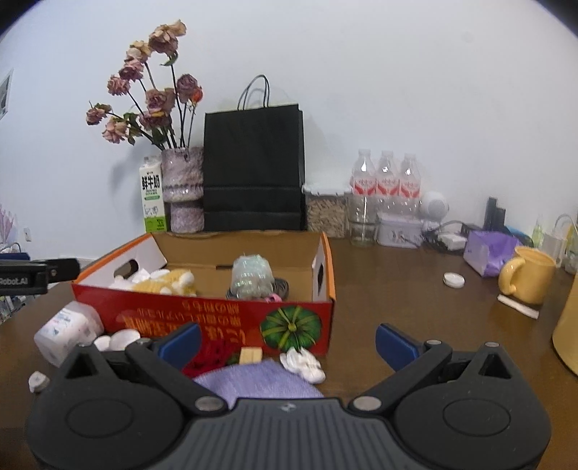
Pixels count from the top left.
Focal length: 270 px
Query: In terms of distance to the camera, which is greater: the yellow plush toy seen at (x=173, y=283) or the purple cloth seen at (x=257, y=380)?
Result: Looking at the yellow plush toy seen at (x=173, y=283) and the purple cloth seen at (x=257, y=380), the one further back is the yellow plush toy.
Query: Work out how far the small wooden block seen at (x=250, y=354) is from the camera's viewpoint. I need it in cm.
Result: The scene depth at the small wooden block seen at (x=250, y=354) is 26.3 cm.
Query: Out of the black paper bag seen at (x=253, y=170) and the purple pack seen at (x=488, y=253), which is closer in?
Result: Of the black paper bag seen at (x=253, y=170) and the purple pack seen at (x=488, y=253), the shallower in depth is the purple pack.
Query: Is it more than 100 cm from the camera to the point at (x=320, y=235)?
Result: No.
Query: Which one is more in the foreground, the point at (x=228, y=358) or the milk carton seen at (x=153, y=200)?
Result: Comparing the point at (x=228, y=358) and the milk carton seen at (x=153, y=200), the smaller distance from the camera belongs to the point at (x=228, y=358).
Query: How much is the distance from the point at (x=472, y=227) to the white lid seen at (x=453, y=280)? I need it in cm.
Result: The distance separating the point at (x=472, y=227) and the white lid seen at (x=453, y=280) is roughly 35.0 cm.
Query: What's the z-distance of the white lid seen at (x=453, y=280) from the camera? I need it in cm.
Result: The estimated depth of the white lid seen at (x=453, y=280) from the camera is 42.1 cm.
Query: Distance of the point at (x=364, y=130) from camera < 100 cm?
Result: Yes.
